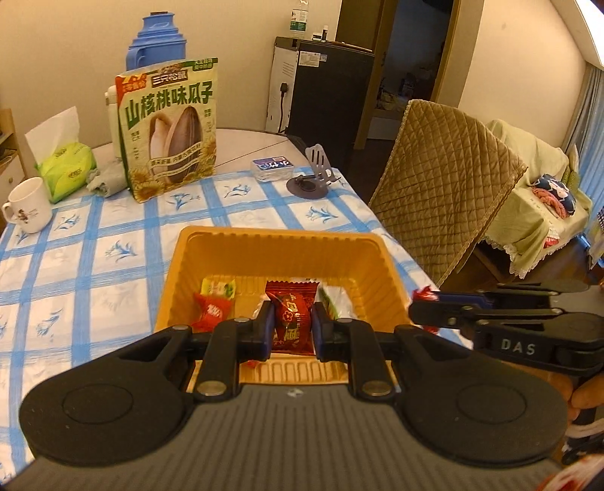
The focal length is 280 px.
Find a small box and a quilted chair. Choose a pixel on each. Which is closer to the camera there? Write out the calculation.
Small box: pixel (271, 168), depth ≈ 57.5 cm
Quilted chair: pixel (445, 174), depth ≈ 74.8 cm
Depths: 57.5 < 74.8
Closer: small box
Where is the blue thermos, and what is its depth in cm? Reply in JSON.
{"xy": [154, 38], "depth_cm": 39.3}
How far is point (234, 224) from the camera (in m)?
0.47
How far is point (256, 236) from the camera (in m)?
0.36
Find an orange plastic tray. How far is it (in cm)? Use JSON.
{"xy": [279, 245], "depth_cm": 37.0}
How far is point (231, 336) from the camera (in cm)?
8.7
